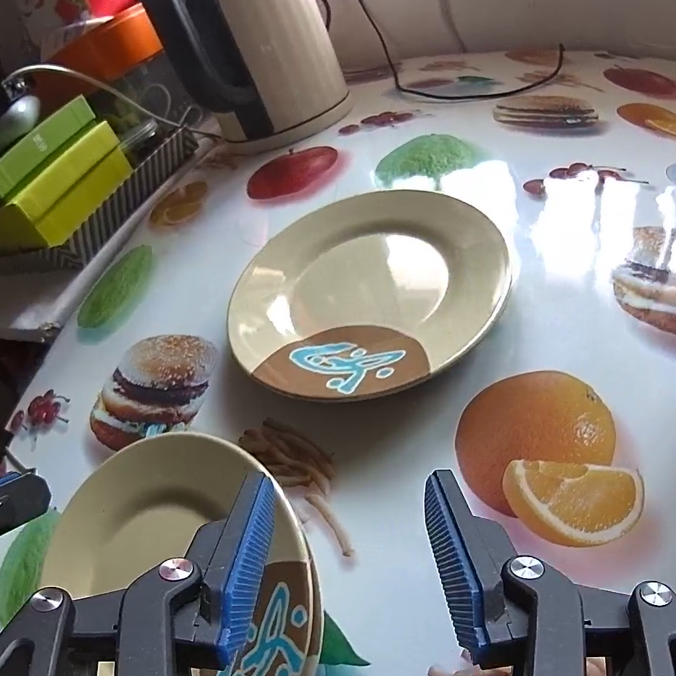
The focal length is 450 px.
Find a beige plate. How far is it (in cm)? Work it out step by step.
Pixel: (376, 291)
Endpoints: (229, 335), (508, 255)
Size in pixels = √((508 - 229)² + (335 - 255)²) = 290 px
Physical size ≈ 14.4 cm
Distance from the camera = focal length · physical size / size in pixels = 450 · 14.4 / 290 = 22.3 cm
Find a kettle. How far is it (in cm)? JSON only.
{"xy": [235, 17], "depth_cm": 29.2}
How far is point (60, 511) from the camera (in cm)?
21.7
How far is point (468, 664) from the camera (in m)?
0.122
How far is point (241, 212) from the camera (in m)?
0.336
